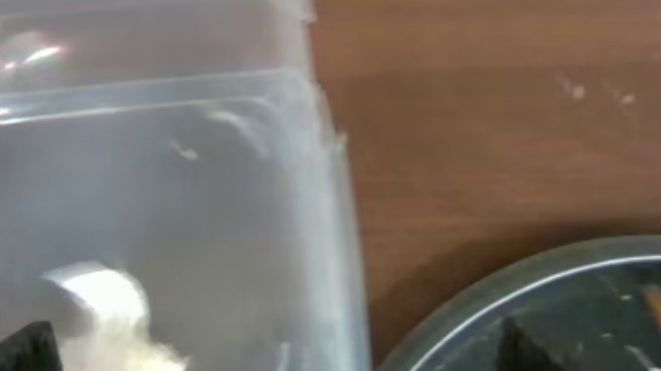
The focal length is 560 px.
What is the distance between the camera and the crumpled white tissue at (117, 356), in centimetres?
The depth is 23.7 cm.
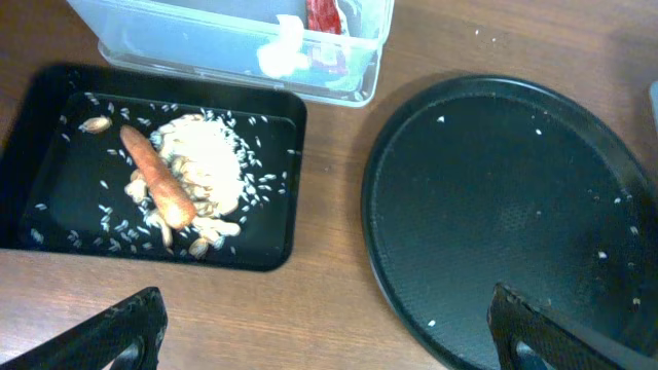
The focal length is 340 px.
What is the distance between the camera and the black tray at (279, 247), in centimetres?
The depth is 33.8 cm.
